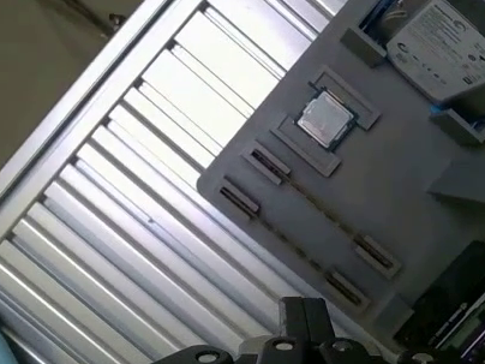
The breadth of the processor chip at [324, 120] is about 36 mm.
